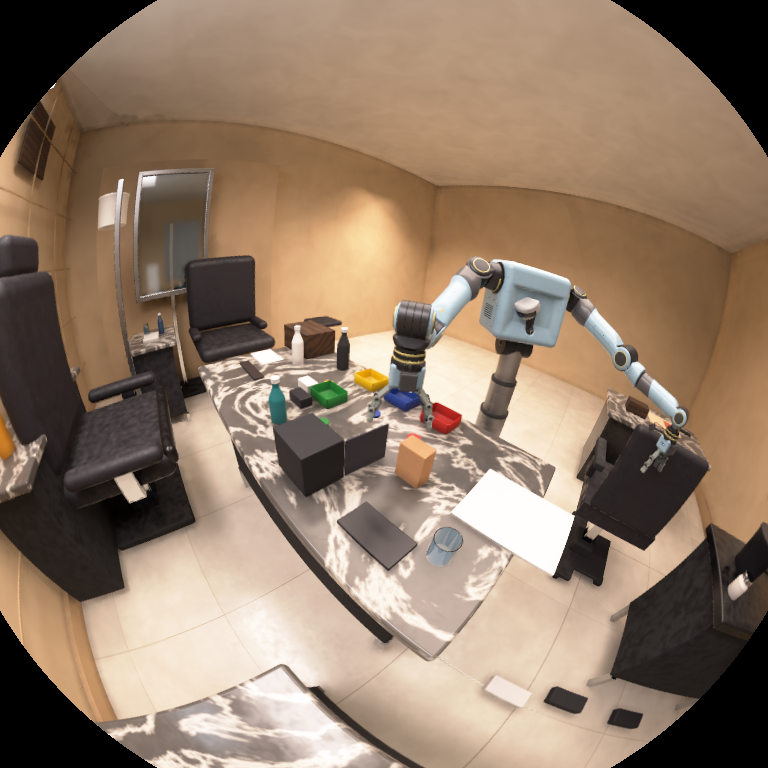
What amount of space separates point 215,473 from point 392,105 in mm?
3501

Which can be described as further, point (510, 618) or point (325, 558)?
point (510, 618)

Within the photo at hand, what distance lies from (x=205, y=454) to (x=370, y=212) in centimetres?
383.1

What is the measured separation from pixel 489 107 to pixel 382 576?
3.118 meters

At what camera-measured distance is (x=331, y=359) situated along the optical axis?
4.465 feet

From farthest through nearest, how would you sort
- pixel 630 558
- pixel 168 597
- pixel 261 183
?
1. pixel 261 183
2. pixel 630 558
3. pixel 168 597

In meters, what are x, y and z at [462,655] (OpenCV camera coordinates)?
(0.337, 1.167, 0.695)

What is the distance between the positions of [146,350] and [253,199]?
1895 millimetres

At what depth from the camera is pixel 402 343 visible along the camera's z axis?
490mm

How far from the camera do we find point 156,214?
55.69 inches

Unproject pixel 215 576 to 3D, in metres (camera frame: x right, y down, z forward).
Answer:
(-0.819, 0.936, 0.887)

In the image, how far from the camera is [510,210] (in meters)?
3.481

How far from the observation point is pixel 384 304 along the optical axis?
4569 mm

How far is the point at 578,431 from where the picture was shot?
2398 mm

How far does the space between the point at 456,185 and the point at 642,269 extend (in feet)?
11.586

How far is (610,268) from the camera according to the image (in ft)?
8.790

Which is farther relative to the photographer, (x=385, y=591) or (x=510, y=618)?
(x=510, y=618)

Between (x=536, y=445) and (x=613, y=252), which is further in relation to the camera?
(x=613, y=252)

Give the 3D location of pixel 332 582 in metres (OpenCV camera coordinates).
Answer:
(-0.181, 0.697, 0.754)

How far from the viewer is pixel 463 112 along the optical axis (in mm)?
1533

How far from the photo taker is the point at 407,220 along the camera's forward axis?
13.468 ft

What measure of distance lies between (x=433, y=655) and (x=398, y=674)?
0.792 m

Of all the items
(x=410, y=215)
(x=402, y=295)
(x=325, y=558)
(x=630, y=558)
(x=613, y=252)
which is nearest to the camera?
(x=325, y=558)
